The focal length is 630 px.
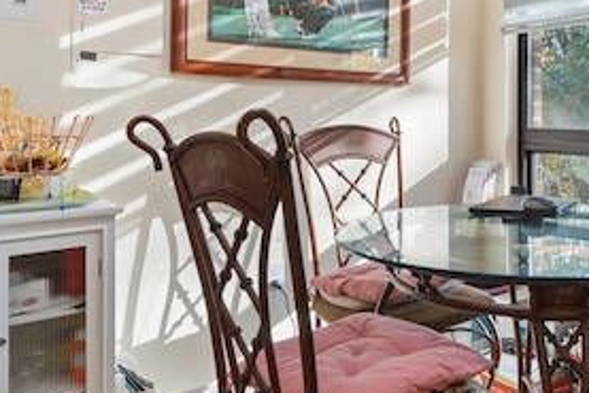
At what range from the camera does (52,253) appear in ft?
6.35

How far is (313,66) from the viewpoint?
2670 millimetres

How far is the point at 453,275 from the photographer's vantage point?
1185mm

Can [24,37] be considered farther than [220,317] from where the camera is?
Yes

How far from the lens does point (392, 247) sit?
145 cm

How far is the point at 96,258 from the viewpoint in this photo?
6.41 feet

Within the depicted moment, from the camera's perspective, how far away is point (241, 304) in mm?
2699

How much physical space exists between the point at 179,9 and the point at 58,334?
115cm

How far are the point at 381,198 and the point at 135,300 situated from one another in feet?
3.67

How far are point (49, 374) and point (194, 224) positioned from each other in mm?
936

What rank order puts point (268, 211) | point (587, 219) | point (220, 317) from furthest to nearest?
point (587, 219) > point (220, 317) > point (268, 211)

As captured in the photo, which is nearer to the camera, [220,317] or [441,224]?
[220,317]

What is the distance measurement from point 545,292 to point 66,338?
4.52 feet

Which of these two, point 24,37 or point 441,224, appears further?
point 24,37

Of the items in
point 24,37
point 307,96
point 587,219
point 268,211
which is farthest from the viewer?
point 307,96

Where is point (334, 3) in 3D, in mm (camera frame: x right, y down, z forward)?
(182, -845, 2694)

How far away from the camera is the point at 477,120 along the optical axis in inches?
126

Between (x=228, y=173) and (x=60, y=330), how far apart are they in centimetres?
106

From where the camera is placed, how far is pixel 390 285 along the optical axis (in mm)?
1899

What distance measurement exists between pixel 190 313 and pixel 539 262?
1.63 m

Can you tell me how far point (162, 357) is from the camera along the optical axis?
255 centimetres

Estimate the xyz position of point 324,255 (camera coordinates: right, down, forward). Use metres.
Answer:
(0.15, 0.25, 2.81)

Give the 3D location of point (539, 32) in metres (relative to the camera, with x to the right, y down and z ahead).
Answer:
(1.23, -0.83, 2.95)
